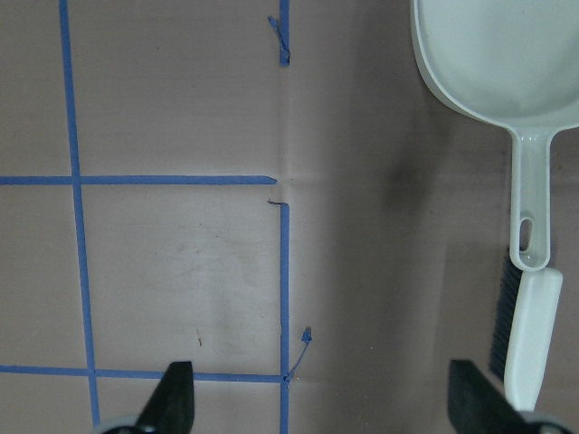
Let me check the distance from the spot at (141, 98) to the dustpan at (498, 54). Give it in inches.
Estimated: 15.2 inches.
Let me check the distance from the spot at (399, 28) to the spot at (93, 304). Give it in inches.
Estimated: 18.5 inches.
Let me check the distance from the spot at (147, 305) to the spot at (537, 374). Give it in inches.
Estimated: 17.1 inches.
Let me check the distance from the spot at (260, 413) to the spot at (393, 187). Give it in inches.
Estimated: 12.5 inches.
